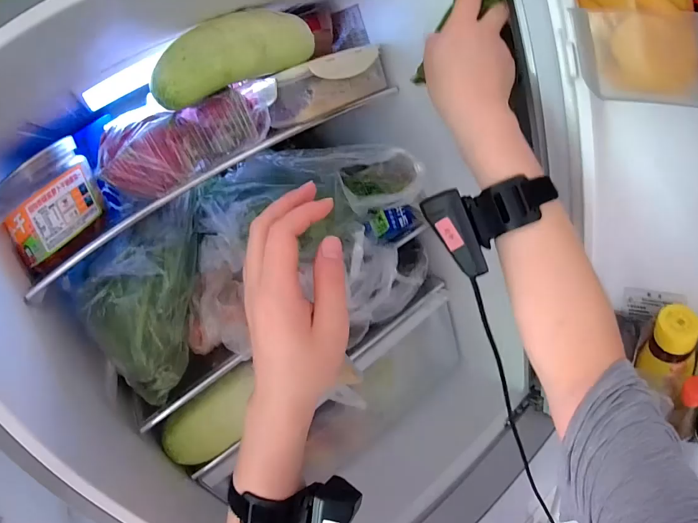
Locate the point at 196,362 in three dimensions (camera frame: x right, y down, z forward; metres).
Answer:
(-0.174, 0.111, 0.398)

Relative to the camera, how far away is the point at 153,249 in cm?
34.5

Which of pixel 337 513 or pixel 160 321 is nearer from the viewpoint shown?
pixel 337 513

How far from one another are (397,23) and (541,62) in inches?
8.46

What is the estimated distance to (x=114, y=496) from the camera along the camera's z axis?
244mm

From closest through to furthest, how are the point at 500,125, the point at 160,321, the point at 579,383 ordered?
the point at 579,383 → the point at 500,125 → the point at 160,321

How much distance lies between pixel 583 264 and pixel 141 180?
0.351m

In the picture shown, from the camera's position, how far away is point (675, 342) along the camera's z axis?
27.0 cm

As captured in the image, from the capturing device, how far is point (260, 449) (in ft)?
0.747

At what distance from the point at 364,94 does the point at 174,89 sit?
0.204m

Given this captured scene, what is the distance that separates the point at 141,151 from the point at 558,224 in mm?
321

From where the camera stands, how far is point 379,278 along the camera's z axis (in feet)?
1.343

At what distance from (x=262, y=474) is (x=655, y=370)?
38.9 cm

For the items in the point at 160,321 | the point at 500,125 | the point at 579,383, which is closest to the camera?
the point at 579,383

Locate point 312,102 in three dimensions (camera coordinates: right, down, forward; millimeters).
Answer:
(-38, -152, 345)

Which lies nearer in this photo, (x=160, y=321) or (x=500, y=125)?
(x=500, y=125)

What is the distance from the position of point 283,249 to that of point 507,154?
0.165 metres

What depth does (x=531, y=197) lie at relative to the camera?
23.7 centimetres

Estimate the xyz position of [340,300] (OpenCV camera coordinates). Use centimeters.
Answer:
(-0.5, 2.4, 23.9)

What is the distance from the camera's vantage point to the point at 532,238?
24.4 cm

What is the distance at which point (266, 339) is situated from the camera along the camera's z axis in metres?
0.226

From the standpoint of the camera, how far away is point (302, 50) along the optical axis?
330mm
